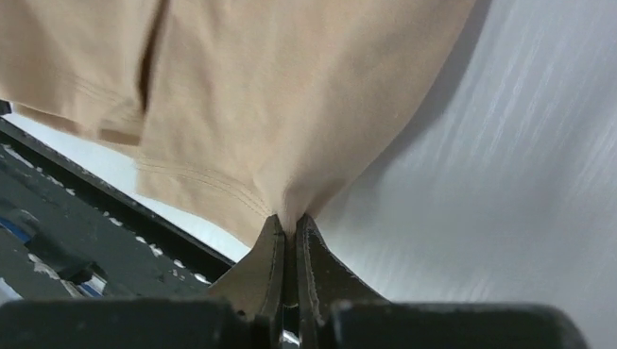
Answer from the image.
Q: Compared to pixel 501,248, how much farther from the lens is pixel 154,124?
[A] 4.9 cm
[B] 1.1 cm
[C] 2.3 cm
A: A
Q: Measure the straight-line distance from pixel 154,124 to pixel 1,17.
[A] 16.2 cm
[B] 9.2 cm
A: B
Q: Which one is farther, camera-wise: pixel 462,120 or pixel 64,62?
[A] pixel 64,62
[B] pixel 462,120
A: A
Q: pixel 1,17 or pixel 364,188 nearer to camera
[A] pixel 364,188
[B] pixel 1,17
A: A
